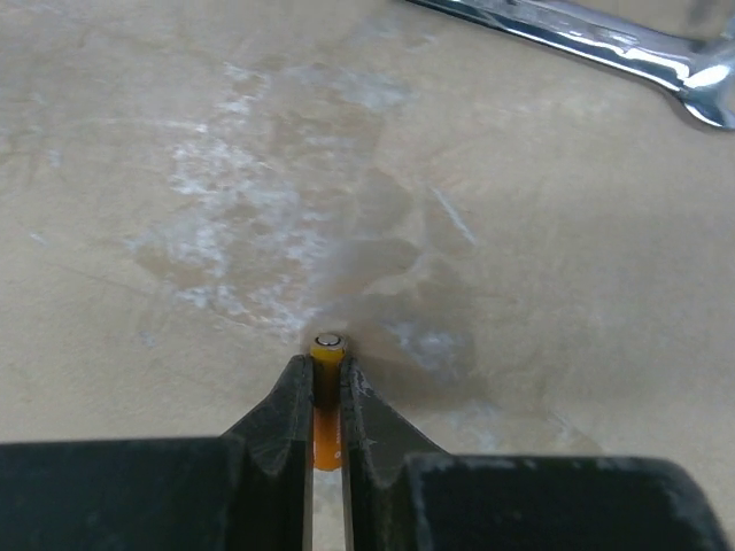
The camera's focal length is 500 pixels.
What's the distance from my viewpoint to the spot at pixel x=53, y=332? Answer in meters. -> The camera is 0.153 meters from the spot at pixel x=53, y=332.
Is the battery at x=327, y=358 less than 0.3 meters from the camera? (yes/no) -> Yes.
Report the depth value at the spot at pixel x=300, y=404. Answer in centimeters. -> The spot at pixel x=300, y=404 sits about 10.0 centimeters away.
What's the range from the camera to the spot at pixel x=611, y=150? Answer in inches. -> I'd estimate 5.1 inches.
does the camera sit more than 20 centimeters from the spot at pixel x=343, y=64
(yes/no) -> No.
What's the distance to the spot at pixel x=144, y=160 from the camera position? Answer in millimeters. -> I'd estimate 135 millimeters.
